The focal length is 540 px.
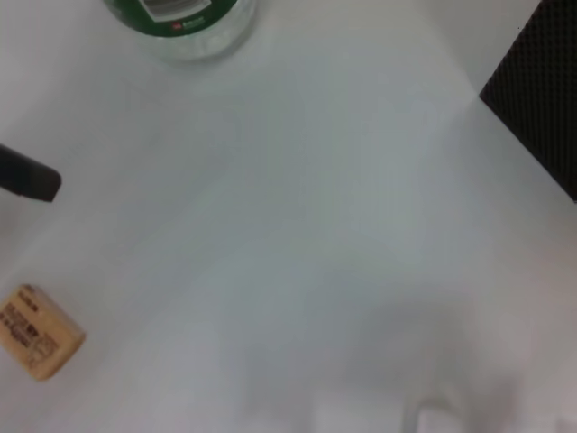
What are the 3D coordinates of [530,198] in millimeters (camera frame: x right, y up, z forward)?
(90, 8, 210)

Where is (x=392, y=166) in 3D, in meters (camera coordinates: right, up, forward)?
(0.039, 0.020, 0.217)

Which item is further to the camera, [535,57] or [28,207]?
[28,207]

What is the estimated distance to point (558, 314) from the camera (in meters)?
0.20

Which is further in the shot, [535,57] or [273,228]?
[273,228]

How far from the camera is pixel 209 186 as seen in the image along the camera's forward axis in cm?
22.2

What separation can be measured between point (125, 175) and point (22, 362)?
81 millimetres

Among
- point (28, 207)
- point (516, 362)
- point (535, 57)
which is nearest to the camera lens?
point (535, 57)

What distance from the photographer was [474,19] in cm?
22.2

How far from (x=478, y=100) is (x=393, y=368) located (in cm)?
10.9

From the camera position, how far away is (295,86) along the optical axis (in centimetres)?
22.5

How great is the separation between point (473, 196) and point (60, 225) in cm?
16.6

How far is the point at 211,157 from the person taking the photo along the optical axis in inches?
8.82

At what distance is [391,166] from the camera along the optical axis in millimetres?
217

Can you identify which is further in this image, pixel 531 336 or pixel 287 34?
pixel 287 34

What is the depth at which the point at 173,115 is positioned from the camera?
0.748 feet

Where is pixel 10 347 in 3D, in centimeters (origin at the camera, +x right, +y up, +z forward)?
(-10.7, -4.9, 20.8)

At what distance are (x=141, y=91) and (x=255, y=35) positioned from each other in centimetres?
5.3

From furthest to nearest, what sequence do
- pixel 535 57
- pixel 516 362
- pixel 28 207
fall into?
1. pixel 28 207
2. pixel 516 362
3. pixel 535 57

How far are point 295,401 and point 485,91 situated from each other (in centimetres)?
13.8

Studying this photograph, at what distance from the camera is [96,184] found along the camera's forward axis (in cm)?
22.7

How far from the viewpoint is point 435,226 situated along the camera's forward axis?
0.695 ft

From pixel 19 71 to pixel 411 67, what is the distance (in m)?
0.17
